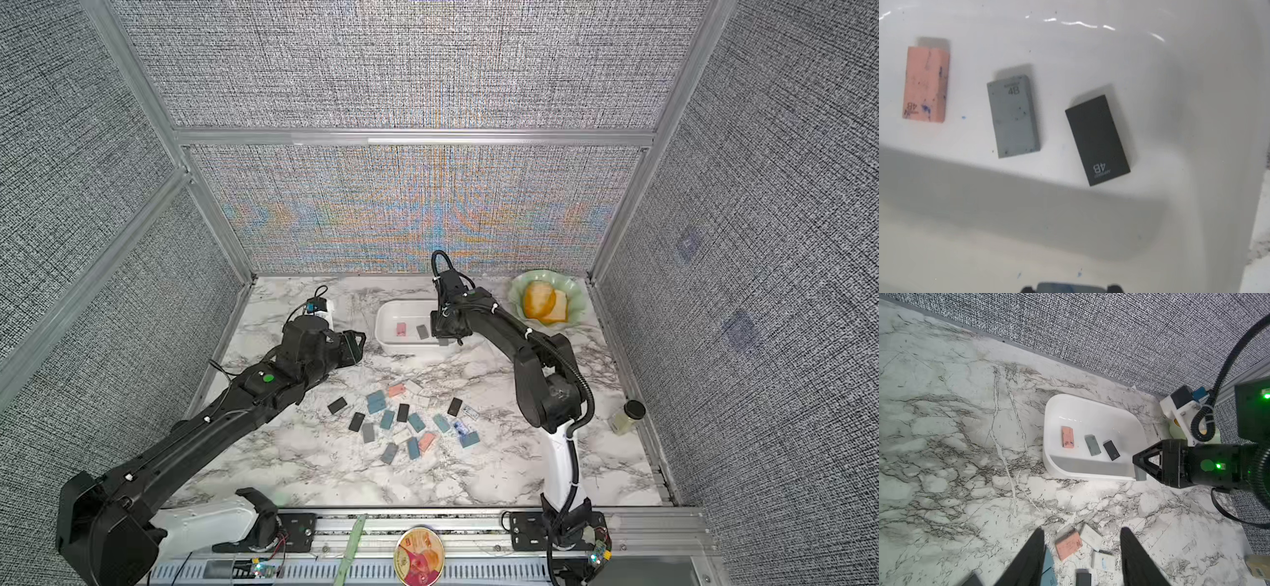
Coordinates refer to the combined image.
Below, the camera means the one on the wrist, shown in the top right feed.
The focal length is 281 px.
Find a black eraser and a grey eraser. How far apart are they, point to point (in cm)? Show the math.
Black eraser: at (1096, 139), depth ≈ 16.0 cm
Grey eraser: at (1015, 116), depth ≈ 16.8 cm
Difference across the image ≈ 4.9 cm
Depth difference = 16.8 - 16.0 = 0.8 cm
Distance = sqrt(difference across the image^2 + depth difference^2) = sqrt(4.9^2 + 0.8^2) = 5.0 cm
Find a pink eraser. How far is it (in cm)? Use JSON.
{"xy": [926, 84], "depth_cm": 17.7}
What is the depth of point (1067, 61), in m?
0.166
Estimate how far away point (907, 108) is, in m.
0.179
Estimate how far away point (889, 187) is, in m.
0.196
